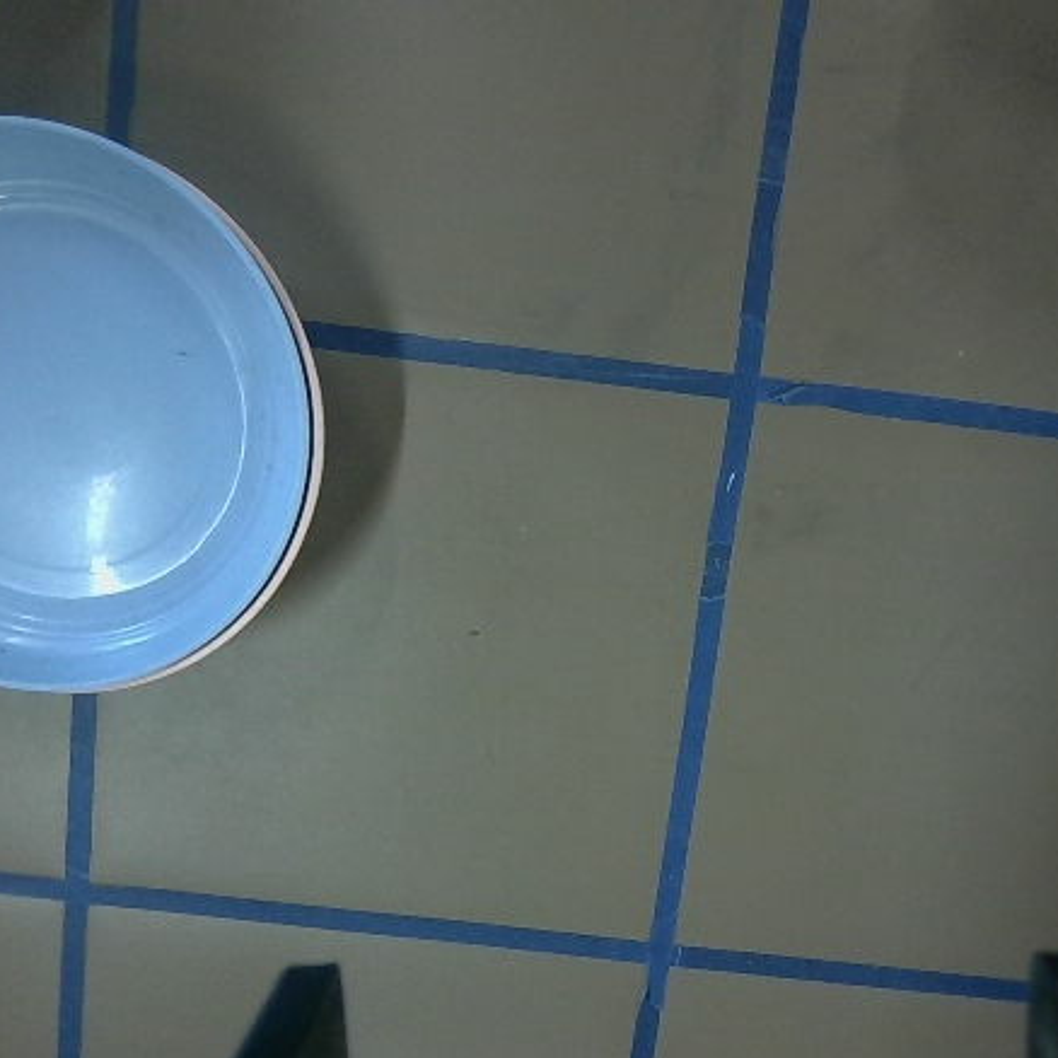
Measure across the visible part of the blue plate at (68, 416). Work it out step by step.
Physical span ≈ 20.0 cm
Edge pixels: (66, 126), (66, 689)
Apparent span = 689 - 126 = 563 px
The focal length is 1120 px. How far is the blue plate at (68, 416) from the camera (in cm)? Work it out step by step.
Depth = focal length * physical span / apparent span = 1120 * 20.0 / 563 = 39.8 cm
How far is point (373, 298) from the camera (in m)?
0.428
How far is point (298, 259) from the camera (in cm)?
42.6
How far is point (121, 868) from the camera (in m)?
0.465
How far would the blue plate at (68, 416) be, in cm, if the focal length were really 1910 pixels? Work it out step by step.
Depth = focal length * physical span / apparent span = 1910 * 20.0 / 563 = 67.9 cm
